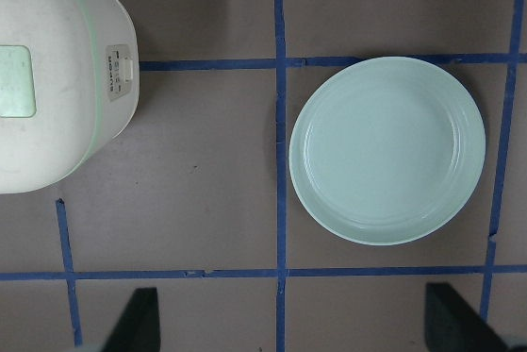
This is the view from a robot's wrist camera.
Q1. From the hand camera, give the green plate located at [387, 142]'s vertical offset from the gripper centerline.
A. up by 2.3 cm
B. down by 2.3 cm
A1. A

Q2. 51 cm forward along the gripper axis — would that still leave it short of the green plate?
A. Yes
B. No
A2. B

Q3. Based on this wrist cam shot, is the green plate left of where the TCP is now?
A. No
B. Yes
A3. A

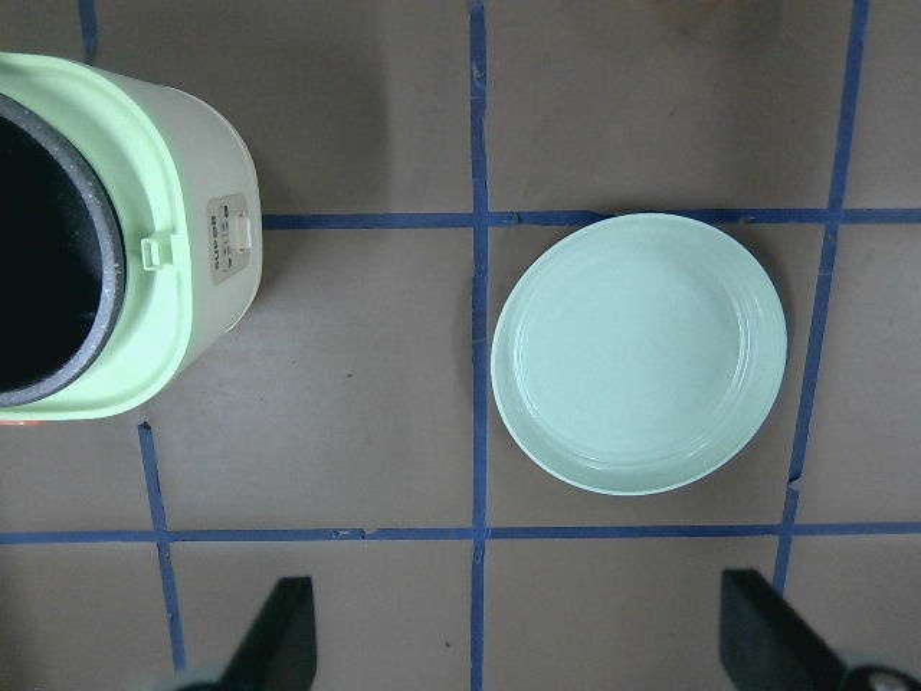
Q4. From the hand camera, give the green plate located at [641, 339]'s vertical offset from the gripper centerline.
A. up by 3.4 cm
B. down by 3.4 cm
A4. A

Q5. 15 cm forward along the gripper axis — would that still leave it short of the green plate?
A. No
B. Yes
A5. B

Q6. Based on this wrist cam shot, is the green plate left of where the TCP is now?
A. Yes
B. No
A6. B

